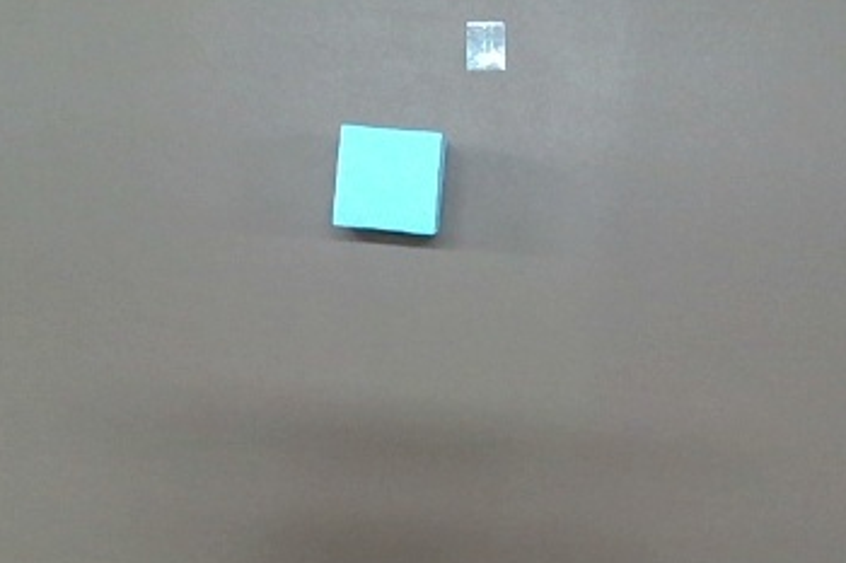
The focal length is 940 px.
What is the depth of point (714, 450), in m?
0.630
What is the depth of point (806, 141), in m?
0.597
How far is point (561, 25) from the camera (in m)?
0.588
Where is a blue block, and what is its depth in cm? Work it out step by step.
Position in the image: (387, 170)
Endpoints: (336, 175), (441, 185)
Span in the image = sqrt((441 - 336)^2 + (185 - 175)^2) = 105 px
Actual span: about 6.3 cm
Depth = focal length * actual span / span in the image = 940 * 6.3 / 105 = 56.4 cm
